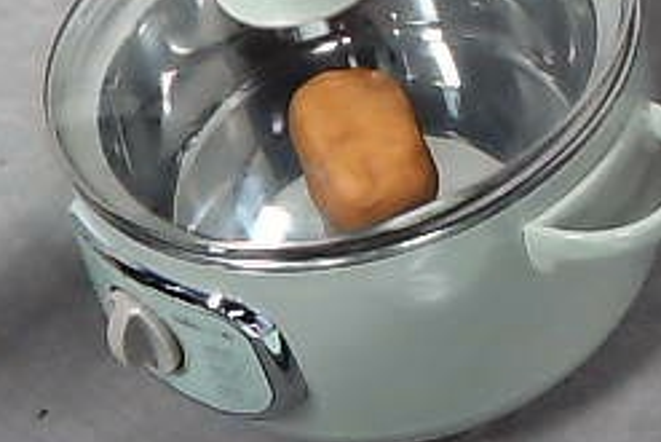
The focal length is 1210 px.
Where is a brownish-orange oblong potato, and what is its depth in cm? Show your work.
Location: (359, 143)
Edges: (302, 166), (415, 123)
Size in pixels = √((415 − 302)² + (166 − 123)²) = 121 px
Real size ≈ 5.0 cm
Depth = focal length × real size / size in pixels = 1210 × 5.0 / 121 = 50.0 cm
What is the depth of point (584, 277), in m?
0.436
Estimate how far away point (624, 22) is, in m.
0.447
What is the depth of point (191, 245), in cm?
43.4
